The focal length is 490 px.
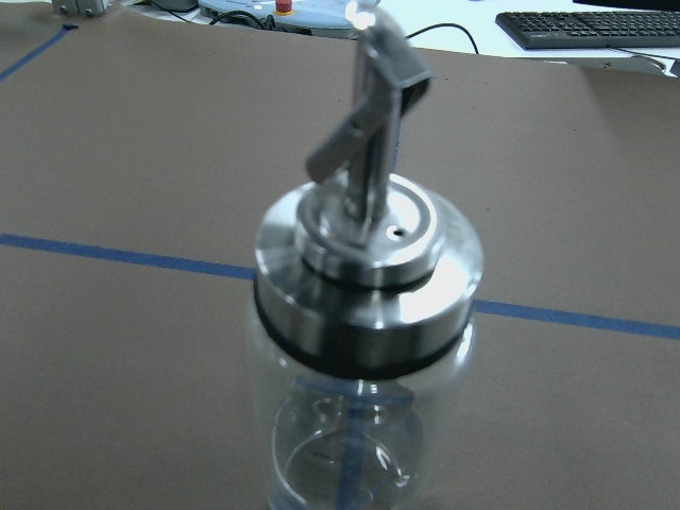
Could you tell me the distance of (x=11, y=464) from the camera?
228mm

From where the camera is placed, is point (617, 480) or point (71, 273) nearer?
point (617, 480)

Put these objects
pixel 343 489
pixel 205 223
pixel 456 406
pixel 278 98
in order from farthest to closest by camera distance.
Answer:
pixel 278 98 → pixel 205 223 → pixel 456 406 → pixel 343 489

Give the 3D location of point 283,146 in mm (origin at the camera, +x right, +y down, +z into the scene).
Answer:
(-51, -94, 432)

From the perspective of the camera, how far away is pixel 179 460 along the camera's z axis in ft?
0.77

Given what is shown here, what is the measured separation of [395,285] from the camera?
0.10 m

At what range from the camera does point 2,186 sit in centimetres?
37.3

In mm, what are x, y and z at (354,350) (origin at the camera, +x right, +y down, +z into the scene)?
(3, 20, 101)

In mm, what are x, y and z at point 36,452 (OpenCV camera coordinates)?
(-145, 95, 233)

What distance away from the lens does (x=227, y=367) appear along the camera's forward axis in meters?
0.27

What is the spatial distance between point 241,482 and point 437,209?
179mm

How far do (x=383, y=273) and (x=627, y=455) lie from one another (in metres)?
0.23

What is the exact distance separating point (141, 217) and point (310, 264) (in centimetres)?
29.0

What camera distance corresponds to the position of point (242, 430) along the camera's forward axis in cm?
24.7

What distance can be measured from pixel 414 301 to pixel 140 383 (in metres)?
0.21

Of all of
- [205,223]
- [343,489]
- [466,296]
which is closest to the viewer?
[466,296]

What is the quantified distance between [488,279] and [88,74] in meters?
0.45

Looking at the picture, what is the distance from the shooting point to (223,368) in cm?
27.1

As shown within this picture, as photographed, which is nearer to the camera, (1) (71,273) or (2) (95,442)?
(2) (95,442)

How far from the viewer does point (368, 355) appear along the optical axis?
101 mm

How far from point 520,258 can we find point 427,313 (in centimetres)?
27.1

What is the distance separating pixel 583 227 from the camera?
0.38 m

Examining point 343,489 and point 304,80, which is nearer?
point 343,489
